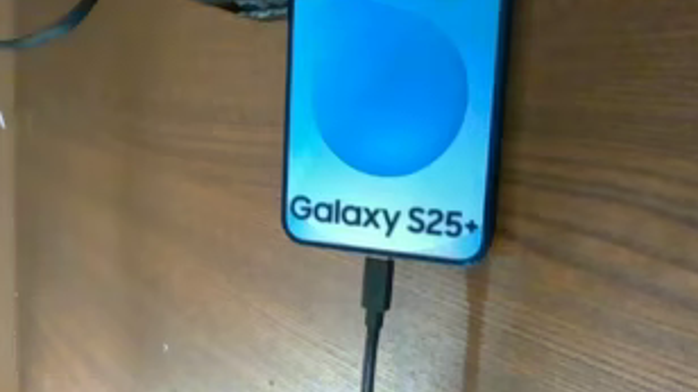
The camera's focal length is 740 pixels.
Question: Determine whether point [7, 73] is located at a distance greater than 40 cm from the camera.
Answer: yes

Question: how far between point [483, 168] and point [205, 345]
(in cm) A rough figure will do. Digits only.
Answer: 25

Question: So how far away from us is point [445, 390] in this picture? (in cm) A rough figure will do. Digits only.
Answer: 27

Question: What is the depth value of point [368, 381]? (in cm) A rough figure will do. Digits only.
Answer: 30

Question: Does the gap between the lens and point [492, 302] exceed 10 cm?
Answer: yes

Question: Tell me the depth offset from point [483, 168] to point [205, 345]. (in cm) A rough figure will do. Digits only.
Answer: 19

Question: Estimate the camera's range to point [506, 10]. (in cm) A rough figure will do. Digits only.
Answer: 24

